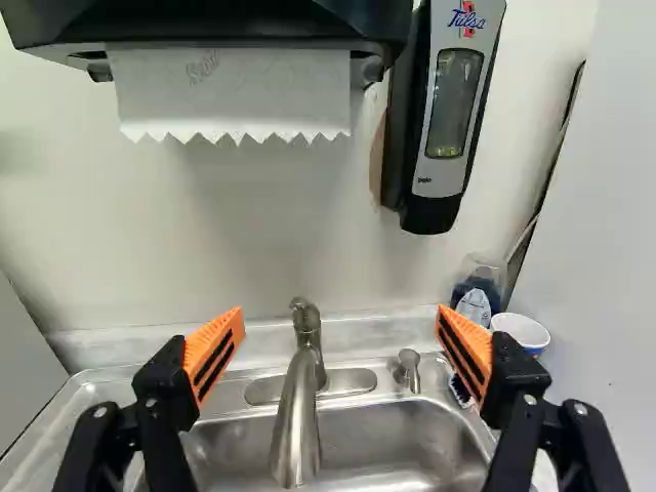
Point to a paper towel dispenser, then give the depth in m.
(x=226, y=23), 0.164 metres

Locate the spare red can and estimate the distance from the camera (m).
I don't see any spare red can in this image.

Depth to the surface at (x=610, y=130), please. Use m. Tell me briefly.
Estimated at 0.306 metres.

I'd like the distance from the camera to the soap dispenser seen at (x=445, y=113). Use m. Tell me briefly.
Somewhere near 0.308 metres.

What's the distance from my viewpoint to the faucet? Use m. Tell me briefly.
About 0.244 metres from the camera.

